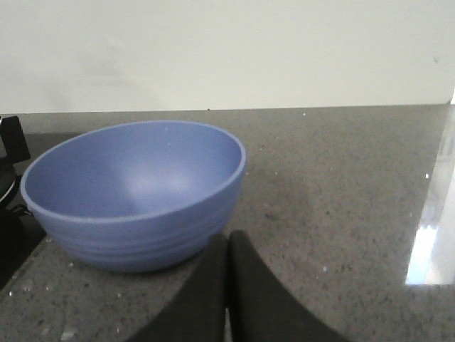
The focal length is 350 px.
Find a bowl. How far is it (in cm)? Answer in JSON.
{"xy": [131, 197], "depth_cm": 30.2}
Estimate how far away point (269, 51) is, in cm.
52.0
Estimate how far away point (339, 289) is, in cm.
22.5
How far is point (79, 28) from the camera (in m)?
0.509
